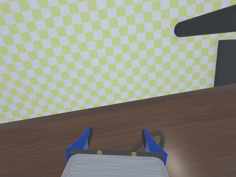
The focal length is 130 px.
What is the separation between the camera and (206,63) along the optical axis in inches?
34.76

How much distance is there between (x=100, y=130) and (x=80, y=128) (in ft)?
0.10

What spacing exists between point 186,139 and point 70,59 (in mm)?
779

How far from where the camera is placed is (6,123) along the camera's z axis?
215 mm

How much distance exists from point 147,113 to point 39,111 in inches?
37.52

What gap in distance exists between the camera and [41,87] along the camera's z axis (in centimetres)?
86.1

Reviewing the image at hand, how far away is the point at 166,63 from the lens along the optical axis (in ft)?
2.84

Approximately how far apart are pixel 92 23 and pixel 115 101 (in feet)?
1.73

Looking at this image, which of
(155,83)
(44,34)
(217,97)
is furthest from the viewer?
(155,83)

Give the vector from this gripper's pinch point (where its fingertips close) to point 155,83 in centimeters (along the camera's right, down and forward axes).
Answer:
(27.0, -9.8, 72.9)

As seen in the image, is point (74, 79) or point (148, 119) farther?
point (74, 79)

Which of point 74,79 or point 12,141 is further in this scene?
point 74,79

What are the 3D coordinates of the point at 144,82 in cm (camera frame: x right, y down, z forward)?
(18.6, -4.3, 89.8)

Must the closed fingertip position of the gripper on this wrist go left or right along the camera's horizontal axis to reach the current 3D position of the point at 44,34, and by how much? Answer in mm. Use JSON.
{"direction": "left", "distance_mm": 440}

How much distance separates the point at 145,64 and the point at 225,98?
2.240 ft

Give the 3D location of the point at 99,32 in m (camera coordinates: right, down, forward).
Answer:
(-0.115, -0.342, 0.773)

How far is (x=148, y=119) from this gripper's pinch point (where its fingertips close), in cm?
5.7

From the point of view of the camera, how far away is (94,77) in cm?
86.2

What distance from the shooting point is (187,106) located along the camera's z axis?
0.649 feet

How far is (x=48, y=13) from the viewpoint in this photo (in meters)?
0.72

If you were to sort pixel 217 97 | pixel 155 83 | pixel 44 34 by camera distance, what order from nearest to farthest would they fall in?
pixel 217 97, pixel 44 34, pixel 155 83

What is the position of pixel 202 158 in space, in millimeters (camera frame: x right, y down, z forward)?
(158, 131, 237)

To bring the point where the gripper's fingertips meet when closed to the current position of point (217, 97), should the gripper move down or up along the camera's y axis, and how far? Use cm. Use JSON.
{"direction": "up", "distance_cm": 4.6}

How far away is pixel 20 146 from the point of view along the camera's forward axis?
7.96 inches

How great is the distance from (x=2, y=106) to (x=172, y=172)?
1114mm

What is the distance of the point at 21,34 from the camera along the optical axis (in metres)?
0.75

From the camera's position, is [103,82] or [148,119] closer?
[148,119]
